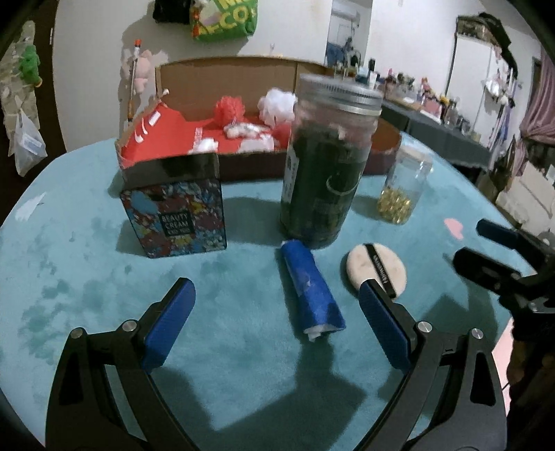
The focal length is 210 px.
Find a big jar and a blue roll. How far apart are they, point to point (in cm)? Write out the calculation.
Big jar: at (328, 163), depth: about 12.4 cm
Blue roll: at (310, 290), depth: about 12.7 cm
Gap in the image plane: about 7.8 cm
Depth gap = 12.7 - 12.4 = 0.3 cm
Straight-line distance = sqrt(gap in the image plane^2 + depth gap^2) = sqrt(7.8^2 + 0.3^2) = 7.8 cm
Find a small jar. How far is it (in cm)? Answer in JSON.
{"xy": [404, 186], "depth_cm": 18.5}
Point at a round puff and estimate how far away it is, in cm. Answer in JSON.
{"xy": [376, 269], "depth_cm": 14.7}
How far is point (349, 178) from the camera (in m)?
0.13
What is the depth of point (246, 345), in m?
0.11
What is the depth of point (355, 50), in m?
2.91
